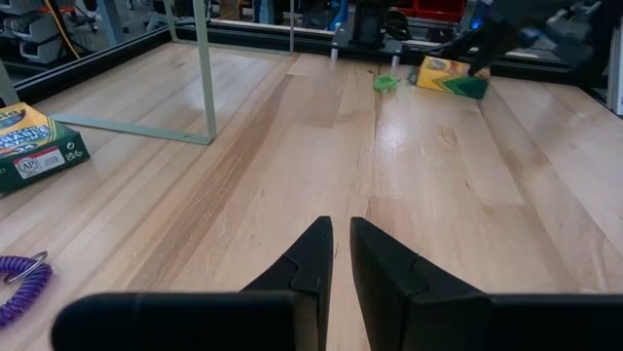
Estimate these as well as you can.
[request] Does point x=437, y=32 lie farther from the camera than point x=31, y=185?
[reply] yep
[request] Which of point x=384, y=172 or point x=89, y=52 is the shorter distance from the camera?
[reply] point x=384, y=172
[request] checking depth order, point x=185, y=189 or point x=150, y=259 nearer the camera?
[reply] point x=150, y=259
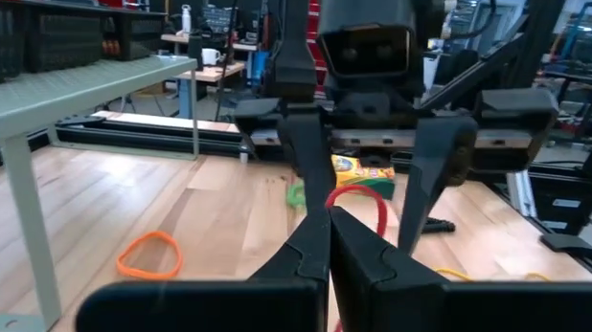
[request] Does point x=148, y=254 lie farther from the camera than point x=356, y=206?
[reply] nope
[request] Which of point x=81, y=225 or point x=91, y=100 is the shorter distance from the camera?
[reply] point x=91, y=100
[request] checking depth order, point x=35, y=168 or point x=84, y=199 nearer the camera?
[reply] point x=84, y=199
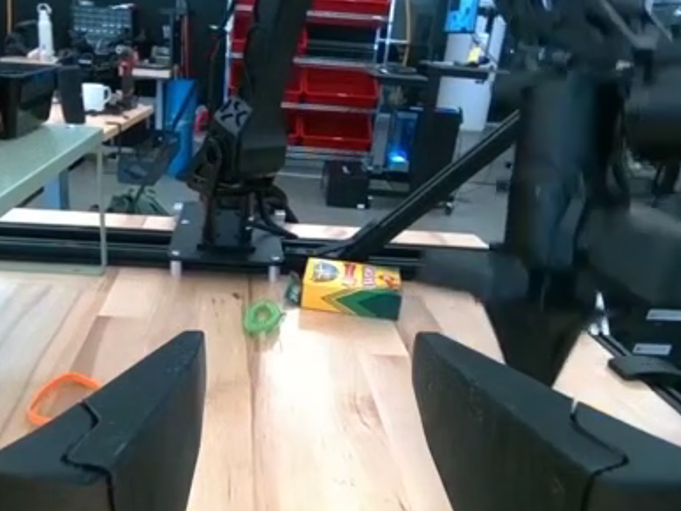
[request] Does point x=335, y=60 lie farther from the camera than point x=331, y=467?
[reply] yep
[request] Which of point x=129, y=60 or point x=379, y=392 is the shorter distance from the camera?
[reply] point x=379, y=392
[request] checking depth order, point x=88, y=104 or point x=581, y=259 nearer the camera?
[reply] point x=581, y=259
